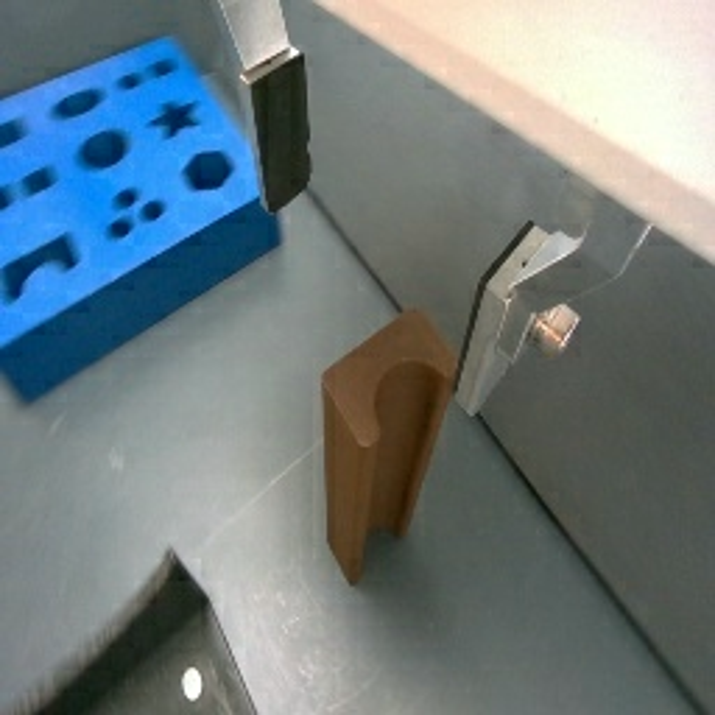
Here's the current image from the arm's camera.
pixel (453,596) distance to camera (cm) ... 27.6
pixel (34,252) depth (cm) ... 33.0
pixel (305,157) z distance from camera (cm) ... 14.1
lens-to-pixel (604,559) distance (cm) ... 27.4
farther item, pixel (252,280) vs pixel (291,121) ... pixel (252,280)
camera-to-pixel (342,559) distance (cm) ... 26.6
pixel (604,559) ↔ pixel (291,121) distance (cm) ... 27.4
